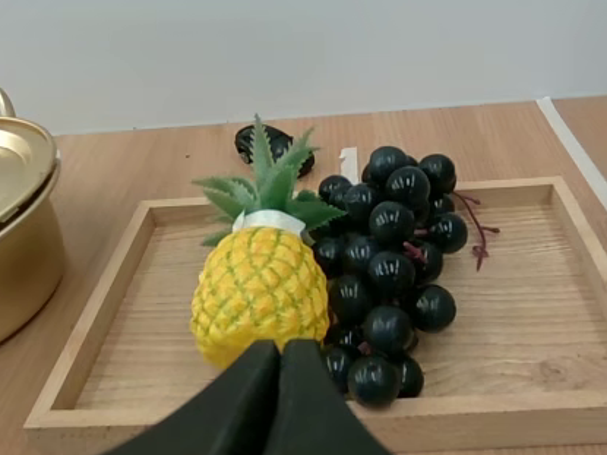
Query: Please tell me the depth of the tray at pixel x=490, y=419 as seen from the camera. Report lengths in cm. Format: JSON
Result: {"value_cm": 21.9}
Query: Which is closer: the surface at x=44, y=332, the surface at x=233, y=60? Format: JSON
Result: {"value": "surface at x=44, y=332"}
Query: I want to know how far the surface at x=575, y=365 is from the camera. Report lengths in cm. Format: JSON
Result: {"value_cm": 24.6}
Query: Of the surface at x=527, y=346 and the surface at x=483, y=247, which lies nearer to the camera? Format: JSON
Result: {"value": "surface at x=527, y=346"}
